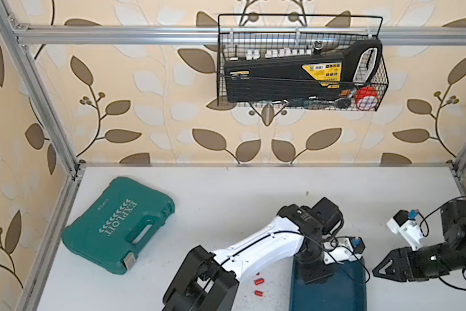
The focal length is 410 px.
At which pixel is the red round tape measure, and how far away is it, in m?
(367, 98), 0.881 m
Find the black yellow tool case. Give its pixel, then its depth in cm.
(274, 80), 84.8 cm
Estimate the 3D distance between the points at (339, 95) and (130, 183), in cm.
61.1
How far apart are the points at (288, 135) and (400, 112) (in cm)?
31.1
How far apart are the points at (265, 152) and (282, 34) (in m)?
0.387
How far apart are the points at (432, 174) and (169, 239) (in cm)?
79.4
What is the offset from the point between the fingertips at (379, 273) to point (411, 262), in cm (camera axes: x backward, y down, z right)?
9.4, -3.6, 3.1
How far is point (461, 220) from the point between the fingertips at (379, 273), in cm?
23.8
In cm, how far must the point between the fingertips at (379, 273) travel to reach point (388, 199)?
36.3
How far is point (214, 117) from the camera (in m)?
1.127
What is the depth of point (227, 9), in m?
0.904
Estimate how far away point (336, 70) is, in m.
0.838
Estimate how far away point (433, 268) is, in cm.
78.6
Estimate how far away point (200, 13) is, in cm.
90.9
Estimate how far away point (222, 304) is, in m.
0.585
